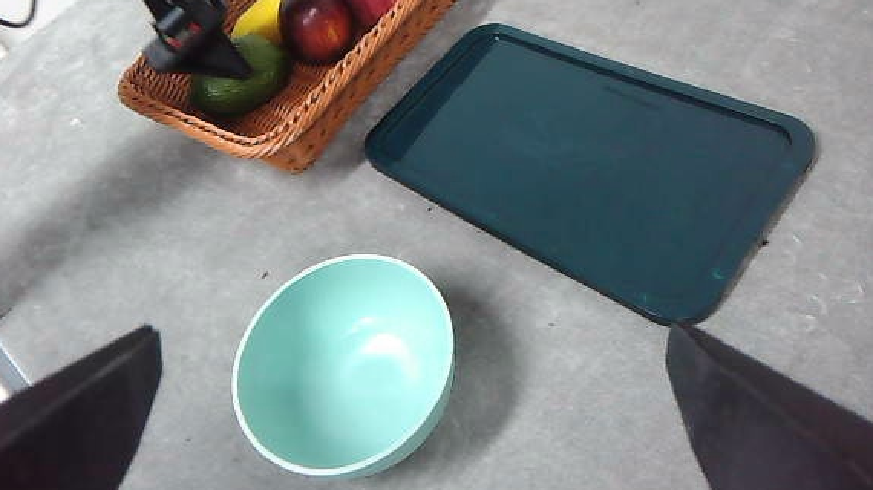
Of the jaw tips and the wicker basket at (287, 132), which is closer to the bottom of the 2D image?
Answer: the jaw tips
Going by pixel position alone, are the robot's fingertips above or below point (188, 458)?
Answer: above
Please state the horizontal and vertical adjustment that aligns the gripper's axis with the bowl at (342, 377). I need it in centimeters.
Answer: 4.2 to the left and 18.0 down
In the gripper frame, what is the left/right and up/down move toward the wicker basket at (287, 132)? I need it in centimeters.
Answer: 8.5 to the left and 6.6 down
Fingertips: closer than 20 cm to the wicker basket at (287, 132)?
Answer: no
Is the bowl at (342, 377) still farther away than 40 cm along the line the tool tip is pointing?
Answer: no
